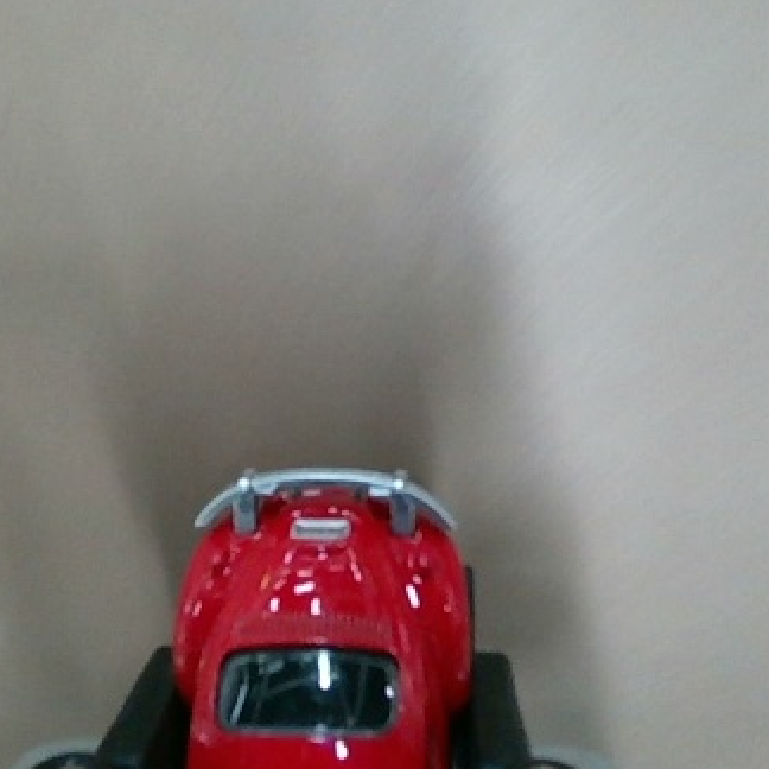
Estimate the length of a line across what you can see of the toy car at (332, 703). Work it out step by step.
True span ≈ 4.1 cm
Opposite edges: (191, 703), (464, 703)
Span in pixels = 464 - 191 = 273 px
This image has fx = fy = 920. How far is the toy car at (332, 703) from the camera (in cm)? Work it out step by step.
Distance from the camera = focal length × true span / span in pixels = 920 × 4.1 / 273 = 13.8 cm
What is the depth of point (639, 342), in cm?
18.3
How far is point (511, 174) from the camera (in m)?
0.180
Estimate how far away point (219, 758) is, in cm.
12.4
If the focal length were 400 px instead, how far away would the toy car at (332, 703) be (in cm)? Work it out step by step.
Distance from the camera = focal length × true span / span in pixels = 400 × 4.1 / 273 = 6.0 cm
